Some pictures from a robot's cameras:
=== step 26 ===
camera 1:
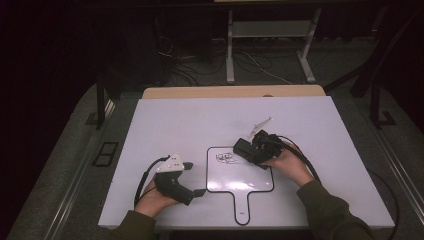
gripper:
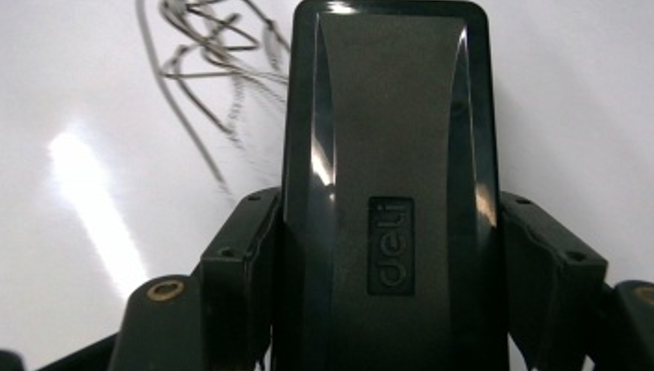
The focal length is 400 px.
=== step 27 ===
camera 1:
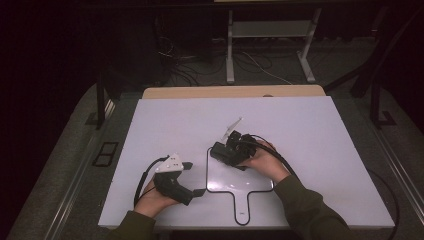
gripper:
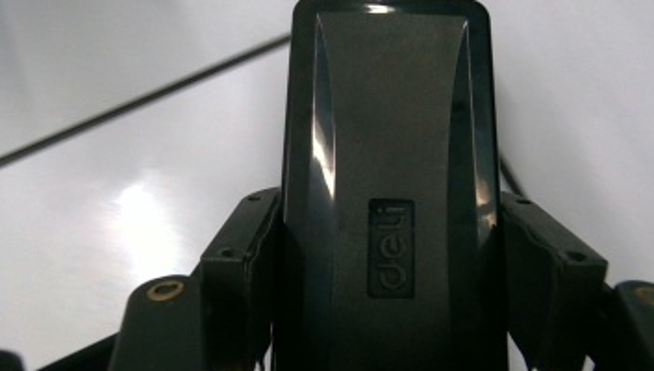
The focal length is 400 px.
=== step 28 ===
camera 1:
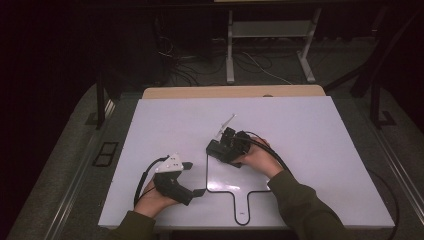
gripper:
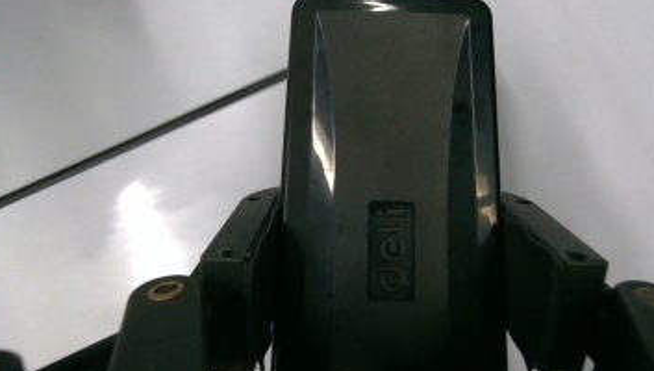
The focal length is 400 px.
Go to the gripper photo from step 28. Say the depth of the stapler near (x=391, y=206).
7.7 centimetres
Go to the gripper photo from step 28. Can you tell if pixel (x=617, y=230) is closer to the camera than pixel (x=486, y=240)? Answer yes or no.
no
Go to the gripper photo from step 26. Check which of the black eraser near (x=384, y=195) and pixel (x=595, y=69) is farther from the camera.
pixel (x=595, y=69)
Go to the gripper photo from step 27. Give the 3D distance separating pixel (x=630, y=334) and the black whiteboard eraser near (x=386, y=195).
4.3 centimetres
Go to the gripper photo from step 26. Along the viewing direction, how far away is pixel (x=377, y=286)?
7.3 centimetres
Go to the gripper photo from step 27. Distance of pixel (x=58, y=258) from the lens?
11.8 centimetres
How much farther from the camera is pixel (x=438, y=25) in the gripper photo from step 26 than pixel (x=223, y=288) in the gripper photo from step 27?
2.3 centimetres
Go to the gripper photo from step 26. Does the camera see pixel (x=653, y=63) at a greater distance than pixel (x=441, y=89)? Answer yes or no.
yes
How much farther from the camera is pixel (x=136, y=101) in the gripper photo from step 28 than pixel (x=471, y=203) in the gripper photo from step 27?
5.4 centimetres
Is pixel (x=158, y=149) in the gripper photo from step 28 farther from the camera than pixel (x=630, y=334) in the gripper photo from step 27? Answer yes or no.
yes
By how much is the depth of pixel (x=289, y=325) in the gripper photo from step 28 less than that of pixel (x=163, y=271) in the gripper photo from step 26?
4.0 centimetres
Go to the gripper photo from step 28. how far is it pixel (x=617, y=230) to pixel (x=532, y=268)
7.7 centimetres
